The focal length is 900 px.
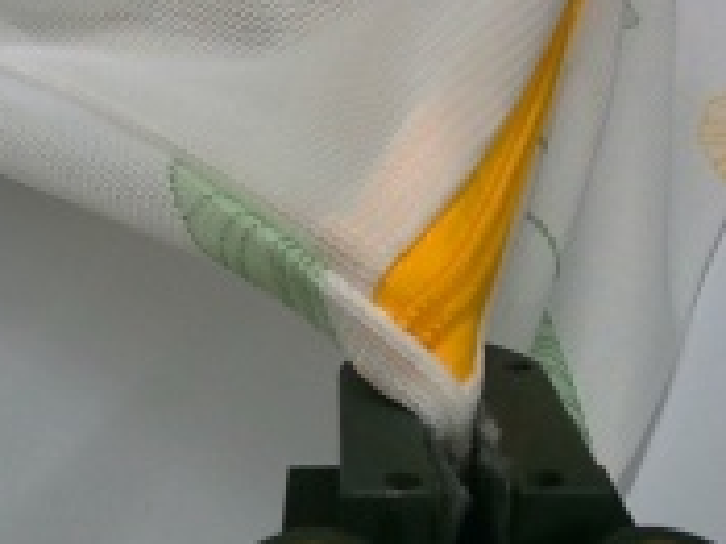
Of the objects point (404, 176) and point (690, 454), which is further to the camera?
point (690, 454)

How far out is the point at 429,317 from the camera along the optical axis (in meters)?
0.100

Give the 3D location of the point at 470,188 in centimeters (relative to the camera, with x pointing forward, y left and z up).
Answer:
(11.6, -1.4, 1.0)

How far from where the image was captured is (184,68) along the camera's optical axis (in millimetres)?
165

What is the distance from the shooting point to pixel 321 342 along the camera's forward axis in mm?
197

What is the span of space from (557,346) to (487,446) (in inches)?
4.66

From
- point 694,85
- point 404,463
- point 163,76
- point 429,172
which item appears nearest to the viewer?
point 404,463

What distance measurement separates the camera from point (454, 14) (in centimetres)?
13.5

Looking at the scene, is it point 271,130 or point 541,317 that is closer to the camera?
point 271,130

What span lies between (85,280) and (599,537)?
0.144m

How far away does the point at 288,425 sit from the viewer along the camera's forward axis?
0.182 metres

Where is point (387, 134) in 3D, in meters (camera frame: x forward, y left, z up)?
(0.123, -0.003, 0.018)

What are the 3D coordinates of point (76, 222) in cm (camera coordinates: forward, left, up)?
(20.4, 6.4, 1.1)

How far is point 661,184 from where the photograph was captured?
0.776ft

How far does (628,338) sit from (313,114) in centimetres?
10.3

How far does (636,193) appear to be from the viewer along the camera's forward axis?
229 mm

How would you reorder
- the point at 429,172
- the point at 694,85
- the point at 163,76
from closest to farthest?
the point at 429,172 → the point at 163,76 → the point at 694,85

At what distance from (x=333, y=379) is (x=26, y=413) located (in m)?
0.062

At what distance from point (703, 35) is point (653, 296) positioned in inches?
4.42

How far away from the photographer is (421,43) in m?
0.136

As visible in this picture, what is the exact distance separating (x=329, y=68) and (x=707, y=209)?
0.136 metres

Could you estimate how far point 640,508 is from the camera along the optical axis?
0.185 metres

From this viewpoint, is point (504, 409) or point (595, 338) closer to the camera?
point (504, 409)
